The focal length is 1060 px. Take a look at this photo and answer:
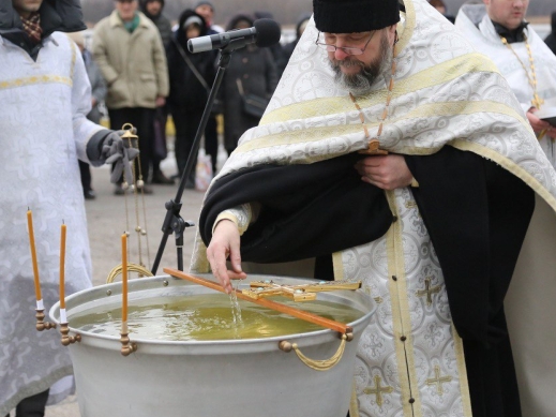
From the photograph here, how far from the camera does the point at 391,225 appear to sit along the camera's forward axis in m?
2.81

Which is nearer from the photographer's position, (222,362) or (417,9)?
(222,362)

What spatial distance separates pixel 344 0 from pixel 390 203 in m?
0.55

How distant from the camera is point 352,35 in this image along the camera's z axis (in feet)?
8.78

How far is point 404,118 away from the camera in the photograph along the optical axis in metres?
2.72

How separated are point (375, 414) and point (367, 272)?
1.25ft

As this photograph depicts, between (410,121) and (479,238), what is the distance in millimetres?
346

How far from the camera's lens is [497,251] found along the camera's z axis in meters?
2.85

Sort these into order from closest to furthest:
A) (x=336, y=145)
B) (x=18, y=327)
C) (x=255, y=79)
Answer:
(x=336, y=145)
(x=18, y=327)
(x=255, y=79)

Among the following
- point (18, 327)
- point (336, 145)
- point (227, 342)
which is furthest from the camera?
point (18, 327)

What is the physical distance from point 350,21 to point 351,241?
579 mm

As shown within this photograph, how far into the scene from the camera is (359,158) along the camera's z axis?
2794 millimetres

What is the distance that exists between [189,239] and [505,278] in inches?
271

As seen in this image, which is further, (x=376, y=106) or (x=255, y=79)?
(x=255, y=79)

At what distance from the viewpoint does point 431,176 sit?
8.90 feet

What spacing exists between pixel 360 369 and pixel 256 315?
452 millimetres

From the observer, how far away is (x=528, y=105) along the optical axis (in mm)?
4909

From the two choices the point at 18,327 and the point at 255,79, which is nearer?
the point at 18,327

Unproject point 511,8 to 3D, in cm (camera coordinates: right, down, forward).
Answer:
(112, -96, 504)

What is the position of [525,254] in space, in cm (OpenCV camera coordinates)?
(73, 14, 311)

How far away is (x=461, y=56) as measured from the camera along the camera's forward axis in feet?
9.13

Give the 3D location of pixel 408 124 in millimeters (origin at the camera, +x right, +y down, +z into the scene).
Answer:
(334, -213, 2693)

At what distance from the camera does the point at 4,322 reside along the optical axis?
413cm
